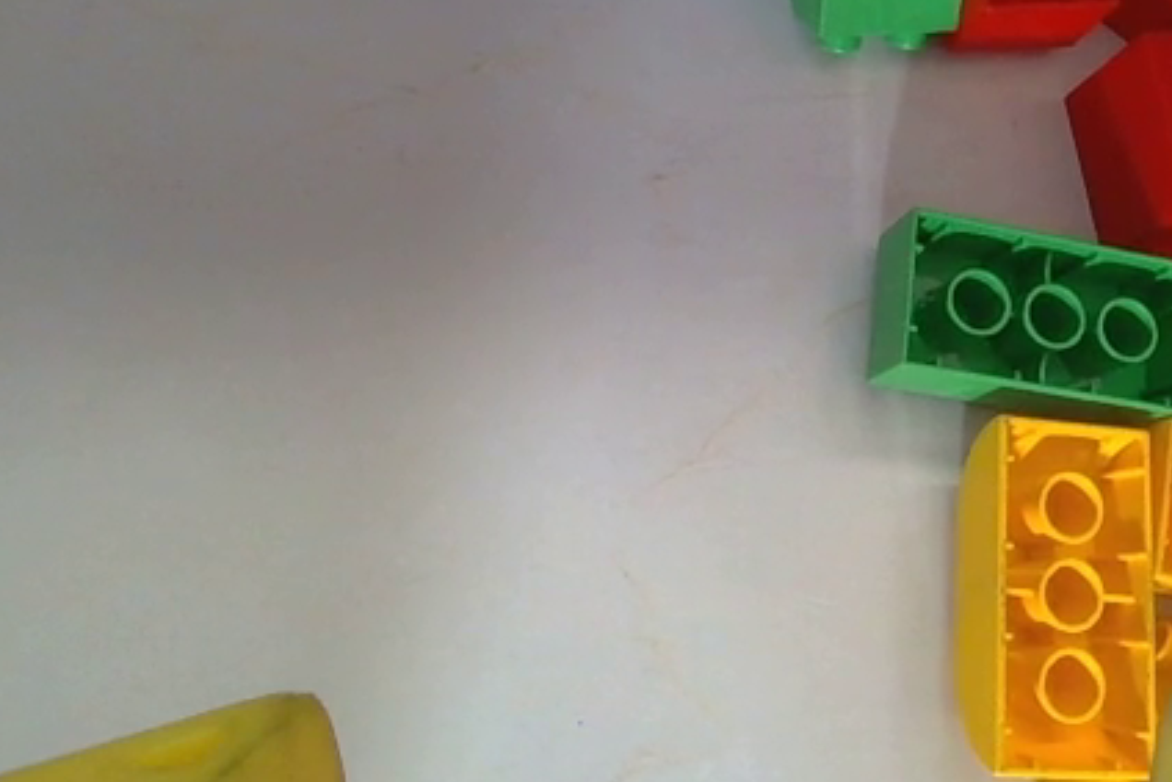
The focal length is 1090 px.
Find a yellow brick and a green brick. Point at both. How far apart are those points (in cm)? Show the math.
Yellow brick: at (1054, 496), depth ≈ 20.4 cm
Green brick: at (993, 316), depth ≈ 21.1 cm
Difference in the image plane ≈ 3.5 cm
Depth difference = 21.1 - 20.4 = 0.7 cm
Total distance = √(difference in the image plane² + depth difference²) = √(3.5² + 0.7²) = 3.6 cm
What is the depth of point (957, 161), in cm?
23.7
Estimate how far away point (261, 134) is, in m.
0.20
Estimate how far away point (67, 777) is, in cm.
7.6
